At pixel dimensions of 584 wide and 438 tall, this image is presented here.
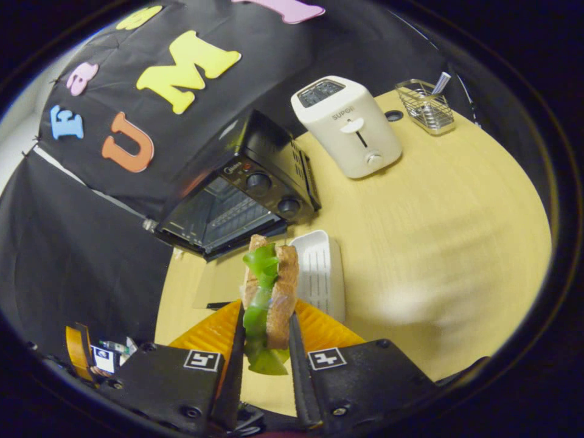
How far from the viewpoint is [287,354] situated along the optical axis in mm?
98

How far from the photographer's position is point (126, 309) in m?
0.714

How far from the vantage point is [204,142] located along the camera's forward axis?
24.59 inches

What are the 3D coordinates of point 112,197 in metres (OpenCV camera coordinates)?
(-0.916, -0.140, 0.682)

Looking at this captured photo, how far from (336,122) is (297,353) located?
0.291 meters

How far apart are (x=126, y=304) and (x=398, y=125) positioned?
1520mm

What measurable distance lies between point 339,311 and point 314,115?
0.299 metres

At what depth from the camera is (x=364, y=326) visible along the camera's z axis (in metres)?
0.201

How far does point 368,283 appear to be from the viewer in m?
0.234

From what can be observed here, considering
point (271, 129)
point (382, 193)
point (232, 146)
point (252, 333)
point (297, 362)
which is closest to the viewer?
point (297, 362)

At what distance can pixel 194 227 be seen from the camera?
0.443m

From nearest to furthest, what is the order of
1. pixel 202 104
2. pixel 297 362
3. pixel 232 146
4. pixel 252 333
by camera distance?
1. pixel 297 362
2. pixel 252 333
3. pixel 232 146
4. pixel 202 104

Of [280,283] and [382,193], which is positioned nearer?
[280,283]

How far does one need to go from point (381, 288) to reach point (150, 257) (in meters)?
1.283

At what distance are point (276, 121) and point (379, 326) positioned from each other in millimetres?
666

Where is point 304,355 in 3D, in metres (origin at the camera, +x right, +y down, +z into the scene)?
(0.009, 0.070, 0.069)

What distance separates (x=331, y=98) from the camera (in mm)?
221

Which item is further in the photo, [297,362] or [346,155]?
[346,155]

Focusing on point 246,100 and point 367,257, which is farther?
point 246,100

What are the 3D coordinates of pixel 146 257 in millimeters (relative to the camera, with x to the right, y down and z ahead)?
(-923, 284, 966)

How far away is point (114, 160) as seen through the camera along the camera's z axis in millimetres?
573

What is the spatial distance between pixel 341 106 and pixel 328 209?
204 mm

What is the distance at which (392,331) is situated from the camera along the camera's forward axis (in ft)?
0.571
